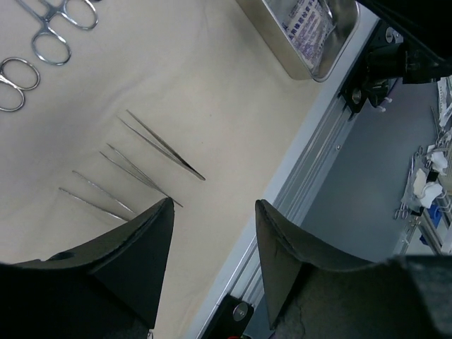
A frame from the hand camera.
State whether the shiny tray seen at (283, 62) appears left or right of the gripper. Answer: Right.
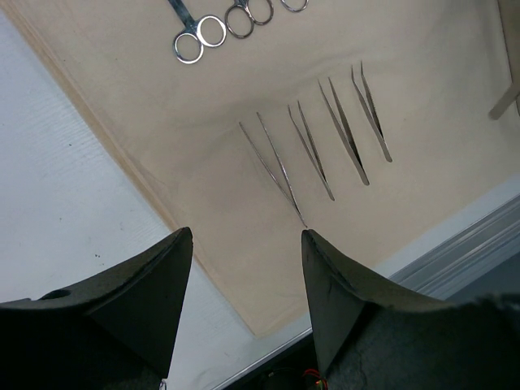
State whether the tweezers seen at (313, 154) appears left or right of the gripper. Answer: Right.
